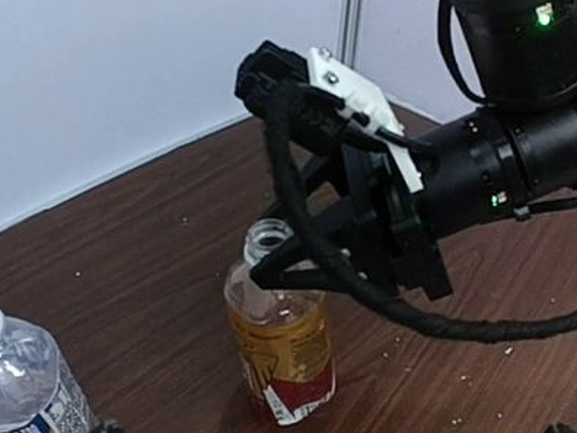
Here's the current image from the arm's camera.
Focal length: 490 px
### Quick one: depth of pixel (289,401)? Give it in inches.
approximately 14 in

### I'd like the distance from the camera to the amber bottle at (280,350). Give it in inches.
approximately 12 in

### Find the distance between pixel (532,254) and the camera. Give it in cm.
approximately 54 cm

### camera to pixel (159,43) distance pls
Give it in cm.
approximately 63 cm

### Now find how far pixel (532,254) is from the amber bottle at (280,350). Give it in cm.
approximately 38 cm

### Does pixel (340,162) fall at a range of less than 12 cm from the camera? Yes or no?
no

